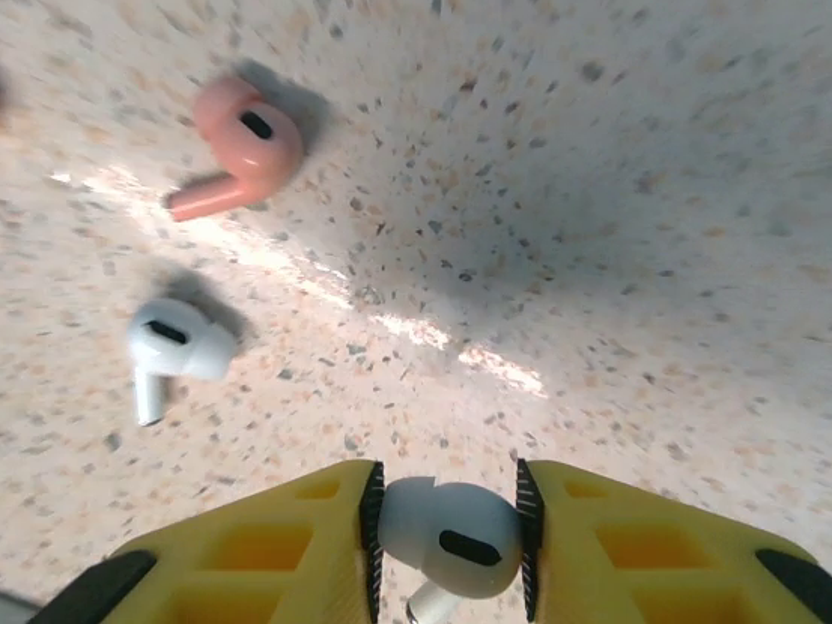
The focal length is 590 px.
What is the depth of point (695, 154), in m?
0.113
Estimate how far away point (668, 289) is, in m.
0.123
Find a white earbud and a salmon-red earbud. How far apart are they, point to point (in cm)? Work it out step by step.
White earbud: at (455, 531), depth ≈ 8.2 cm
Salmon-red earbud: at (256, 143), depth ≈ 10.1 cm
Difference across the image ≈ 6.7 cm
Depth difference = 10.1 - 8.2 = 1.9 cm
Straight-line distance = √(difference across the image² + depth difference²) = √(6.7² + 1.9²) = 7.0 cm
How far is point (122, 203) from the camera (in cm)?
12.1
